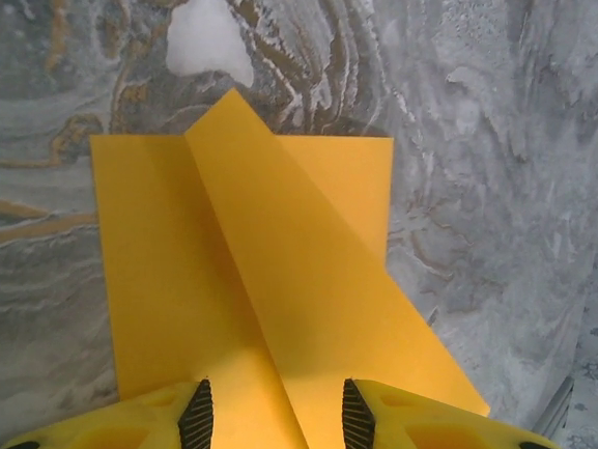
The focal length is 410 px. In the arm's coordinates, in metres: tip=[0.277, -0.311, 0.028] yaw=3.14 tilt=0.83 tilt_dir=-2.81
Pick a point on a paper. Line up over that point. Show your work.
Paper: at (245, 260)
Spot straight below the gripper: (236, 380)
Error right in the picture ≈ 0.003 m
Error up in the picture ≈ 0.031 m
Picture right, in the arm's axes = (cos(yaw), sin(yaw)) = (cos(3.14), sin(3.14)) = (-1.000, 0.002)
Picture up, in the arm's axes = (-sin(yaw), cos(yaw)) = (-0.002, -1.000)
Move = error right · picture right + error up · picture up = 0.003 · (-1.000, 0.002) + 0.031 · (-0.002, -1.000) = (-0.003, -0.031) m
Goal = tip + move = (0.277, -0.311) + (-0.003, -0.031) = (0.274, -0.342) m
Distance to move = √((-0.003)² + (-0.031)²) = 0.031 m
Lined up before moving (within 0.02 m)? 0.031 ≥ 0.02, so no
